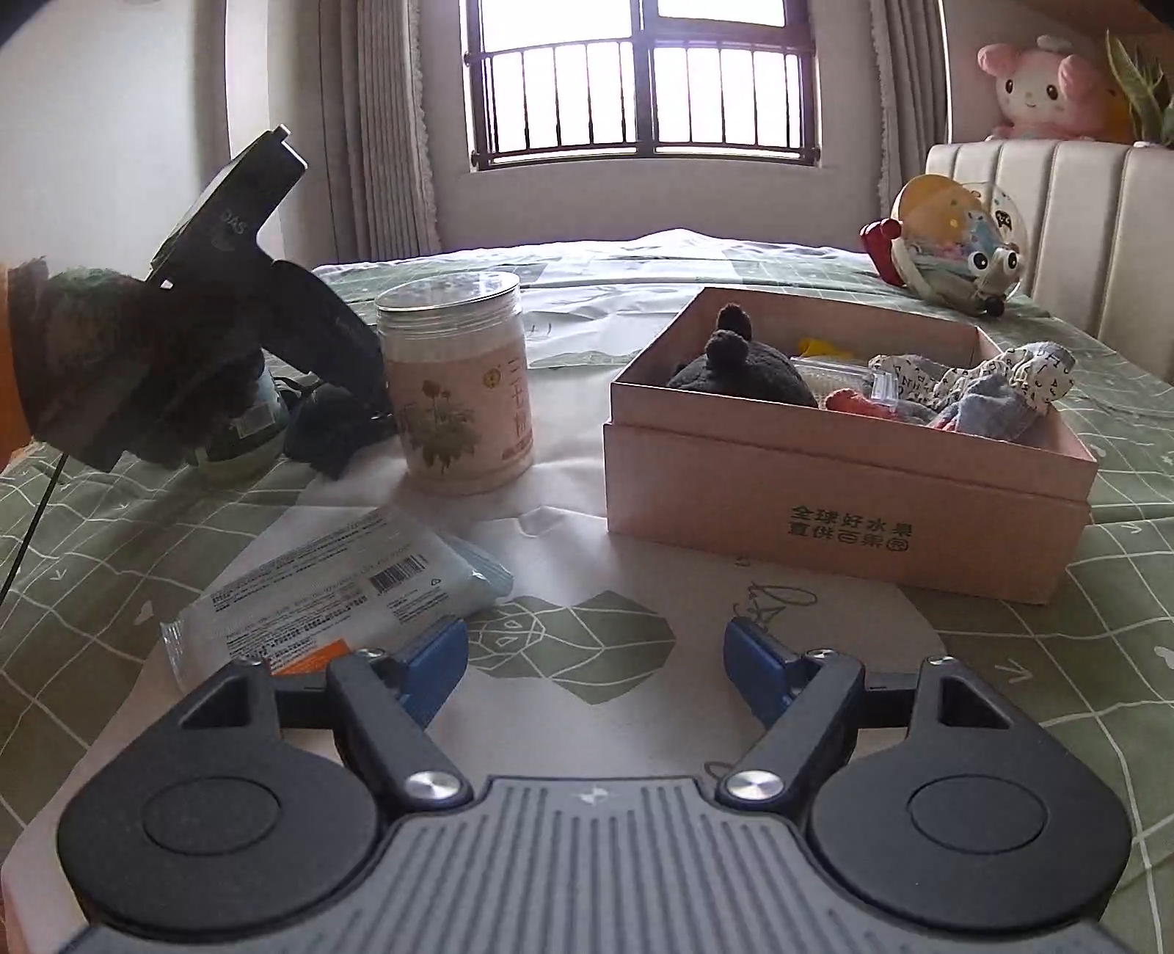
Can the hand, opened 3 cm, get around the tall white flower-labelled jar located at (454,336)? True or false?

false

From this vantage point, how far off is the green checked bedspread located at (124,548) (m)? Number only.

0.233

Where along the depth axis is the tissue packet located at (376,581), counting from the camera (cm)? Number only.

18.9

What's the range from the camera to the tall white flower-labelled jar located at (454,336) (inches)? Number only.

9.2

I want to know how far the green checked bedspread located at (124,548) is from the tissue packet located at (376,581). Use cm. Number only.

20.1

